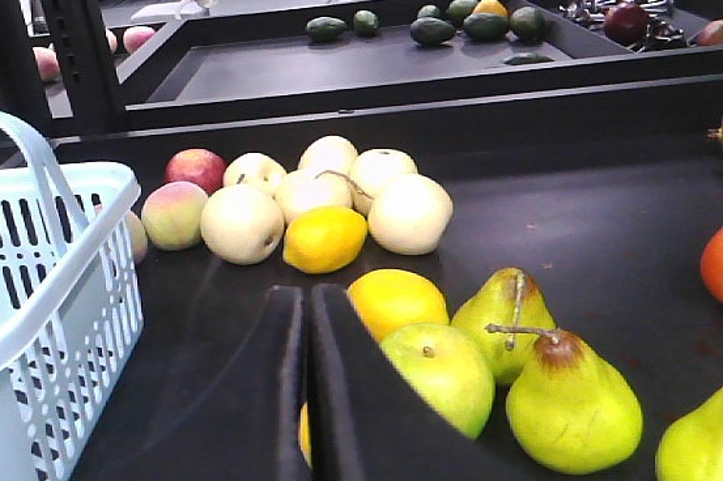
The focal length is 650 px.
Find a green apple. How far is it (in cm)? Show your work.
Location: (442, 374)
Endpoints: (405, 326), (490, 410)
Apparent size = √((490 - 405)² + (410 - 326)²) = 120 px
Actual size ≈ 7.4 cm
Distance from the camera = focal length · actual size / apparent size = 650 · 7.4 / 120 = 40.1 cm
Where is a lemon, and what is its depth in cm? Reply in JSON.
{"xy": [396, 301], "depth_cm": 49.3}
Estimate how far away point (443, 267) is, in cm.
62.1
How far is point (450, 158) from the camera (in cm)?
85.2
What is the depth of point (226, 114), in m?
0.96
